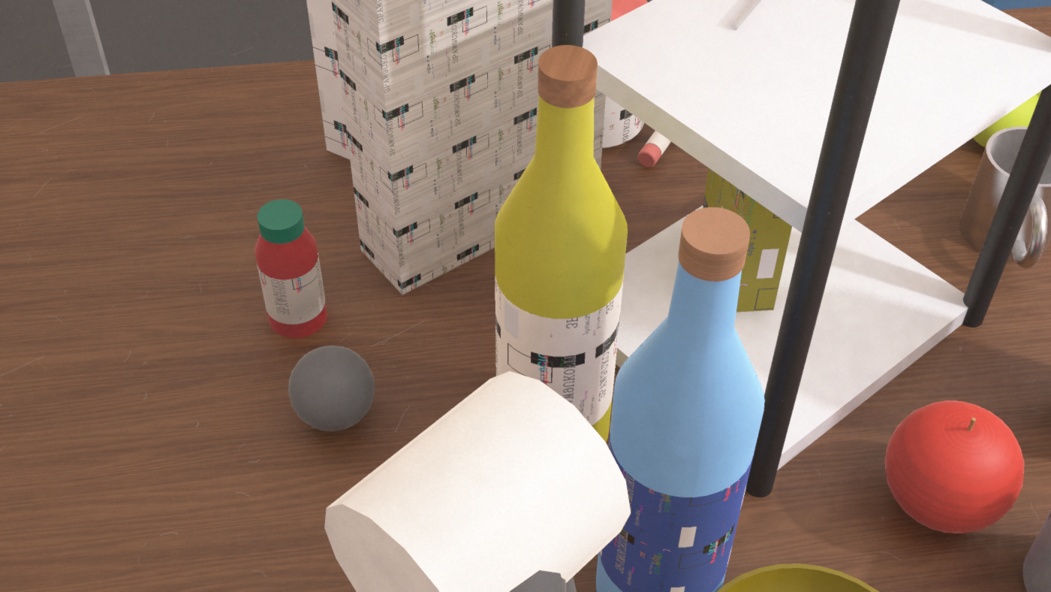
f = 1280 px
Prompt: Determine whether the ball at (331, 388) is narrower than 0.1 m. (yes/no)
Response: yes

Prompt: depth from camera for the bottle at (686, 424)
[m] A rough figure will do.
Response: 0.62 m

